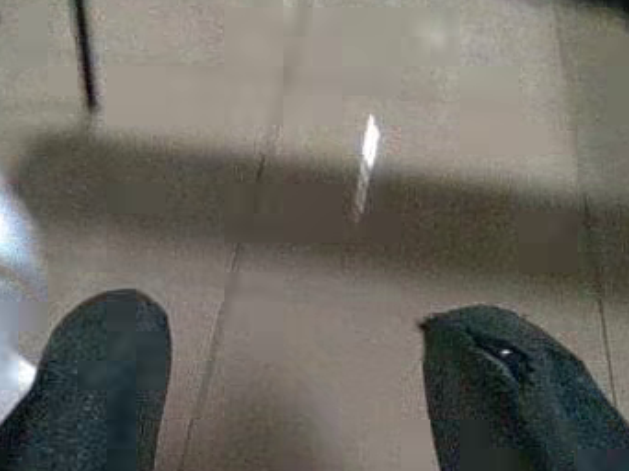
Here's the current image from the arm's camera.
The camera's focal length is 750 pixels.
camera-to-spot at pixel (210, 350) minus camera-to-spot at pixel (574, 438), in centimetres? Digits only. Answer: 84.7
What is the direct line distance between the spot at pixel (258, 381) and the spot at pixel (219, 379), in centimetres? Digits only. Answer: 4.7
what is distance of the spot at pixel (219, 379) to the camera
(in centimetres) Digits only. Answer: 89.6
Is the spot at pixel (300, 409) farther from the camera than the spot at pixel (618, 433)? (Y/N) Answer: Y
need distance the spot at pixel (574, 438) to the spot at pixel (618, 433)
(in centimetres) Digits only. Answer: 0.8
The spot at pixel (300, 409) to the spot at pixel (210, 350), how far, in centimetres? Digits only. Answer: 13.3
Between the spot at pixel (94, 310) and the spot at pixel (258, 381), which is further from where the shot was taken? Answer: spot at pixel (258, 381)
